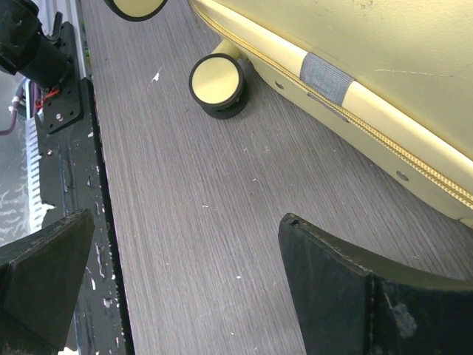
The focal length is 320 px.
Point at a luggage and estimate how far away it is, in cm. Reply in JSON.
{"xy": [391, 66], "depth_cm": 14.1}
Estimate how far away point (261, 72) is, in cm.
27.6
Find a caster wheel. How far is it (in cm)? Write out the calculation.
Pixel: (216, 75)
Edge pixels: (210, 54), (225, 118)
Size in pixels = √((225 − 210)² + (118 − 54)²) = 66 px
Physical size ≈ 6.7 cm
Distance from the camera = focal length × physical size ÷ size in pixels = 320 × 6.7 ÷ 66 = 32.5 cm
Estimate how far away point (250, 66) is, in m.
0.357
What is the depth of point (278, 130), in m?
0.322
